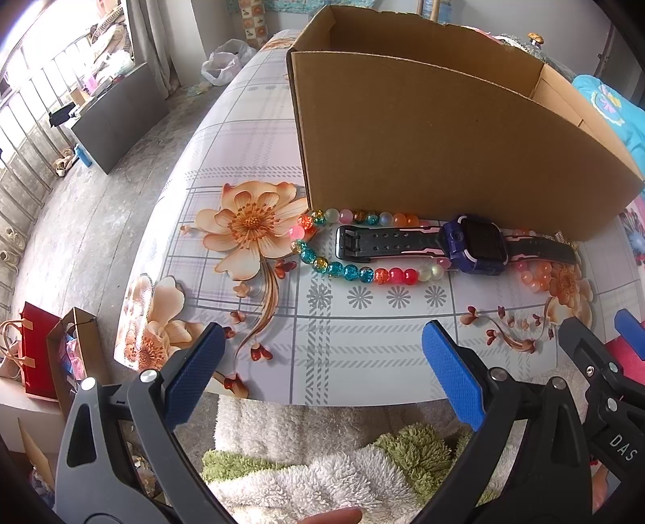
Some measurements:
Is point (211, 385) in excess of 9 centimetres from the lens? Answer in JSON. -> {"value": true}
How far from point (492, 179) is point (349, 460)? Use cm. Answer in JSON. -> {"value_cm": 21.6}
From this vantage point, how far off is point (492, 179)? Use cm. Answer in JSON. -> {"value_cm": 13.9}
